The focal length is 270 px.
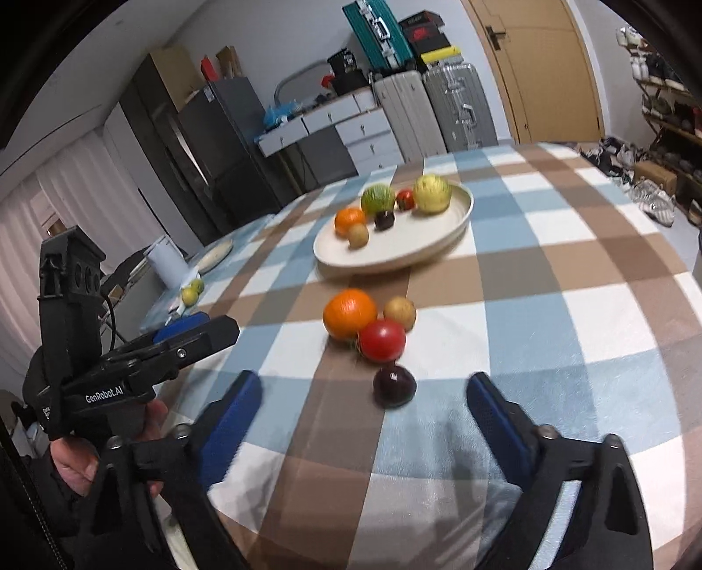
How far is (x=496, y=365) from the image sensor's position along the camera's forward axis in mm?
153

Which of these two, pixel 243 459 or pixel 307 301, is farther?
pixel 307 301

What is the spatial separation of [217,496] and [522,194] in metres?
0.46

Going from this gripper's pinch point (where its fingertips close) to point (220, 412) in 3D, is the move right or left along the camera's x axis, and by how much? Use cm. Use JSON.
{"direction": "left", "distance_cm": 5.0}

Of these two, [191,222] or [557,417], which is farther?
[191,222]

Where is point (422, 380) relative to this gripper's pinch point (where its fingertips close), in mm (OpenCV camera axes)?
(38, 14, 40)

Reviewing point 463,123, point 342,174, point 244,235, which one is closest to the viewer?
point 244,235

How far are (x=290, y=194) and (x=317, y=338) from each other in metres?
2.23

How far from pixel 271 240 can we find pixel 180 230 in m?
3.01

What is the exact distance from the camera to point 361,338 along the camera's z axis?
184 millimetres

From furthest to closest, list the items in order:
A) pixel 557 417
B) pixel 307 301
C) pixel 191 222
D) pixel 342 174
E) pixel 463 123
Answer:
pixel 191 222, pixel 342 174, pixel 463 123, pixel 307 301, pixel 557 417

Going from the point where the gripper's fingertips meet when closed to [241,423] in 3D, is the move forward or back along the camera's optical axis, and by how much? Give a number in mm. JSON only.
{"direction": "back", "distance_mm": 42}

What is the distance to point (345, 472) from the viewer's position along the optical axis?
140 millimetres

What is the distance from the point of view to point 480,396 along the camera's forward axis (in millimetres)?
95

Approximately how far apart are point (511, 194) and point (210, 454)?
1.260 ft

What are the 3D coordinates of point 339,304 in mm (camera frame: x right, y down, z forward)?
(-18, 0, 199)

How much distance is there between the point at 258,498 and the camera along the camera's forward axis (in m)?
0.14

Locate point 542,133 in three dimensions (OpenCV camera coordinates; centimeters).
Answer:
(148.4, -142.0, 152.8)

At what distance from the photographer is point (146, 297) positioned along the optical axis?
39.74 inches

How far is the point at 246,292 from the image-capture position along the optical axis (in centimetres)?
37.6

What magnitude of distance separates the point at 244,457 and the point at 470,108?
1.84 meters

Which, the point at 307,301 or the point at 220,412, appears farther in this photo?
the point at 307,301

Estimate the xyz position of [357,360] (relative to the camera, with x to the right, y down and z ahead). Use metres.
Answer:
(-0.005, 0.043, 0.204)

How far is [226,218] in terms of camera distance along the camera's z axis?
93.57 inches

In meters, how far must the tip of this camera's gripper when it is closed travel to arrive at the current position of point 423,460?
0.06

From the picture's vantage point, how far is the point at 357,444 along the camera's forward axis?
152 mm

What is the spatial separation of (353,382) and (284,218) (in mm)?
509
